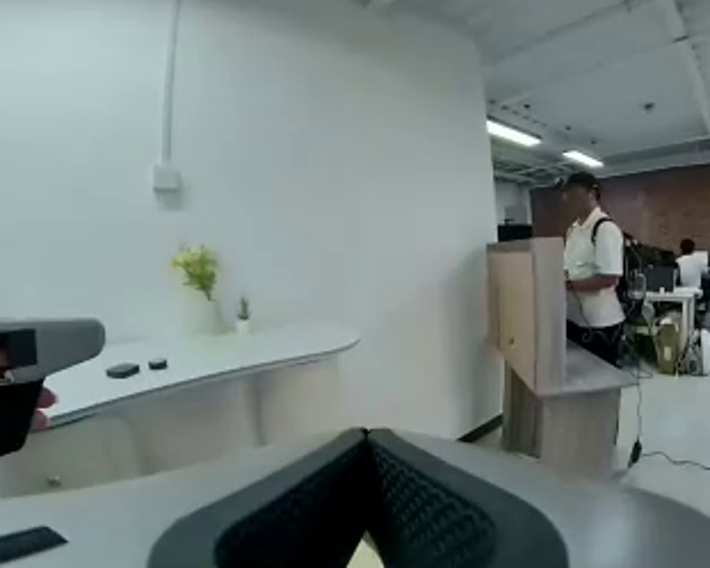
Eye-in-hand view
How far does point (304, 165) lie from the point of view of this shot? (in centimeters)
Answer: It's 142.7 centimeters away.
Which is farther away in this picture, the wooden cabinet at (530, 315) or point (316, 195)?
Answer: The more distant is point (316, 195).
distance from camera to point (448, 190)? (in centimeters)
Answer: I'd estimate 188.9 centimeters.
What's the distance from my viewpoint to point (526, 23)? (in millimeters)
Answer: The depth is 1828 millimeters.
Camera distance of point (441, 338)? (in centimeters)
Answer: 189.3 centimeters from the camera.
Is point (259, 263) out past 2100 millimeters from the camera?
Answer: nope
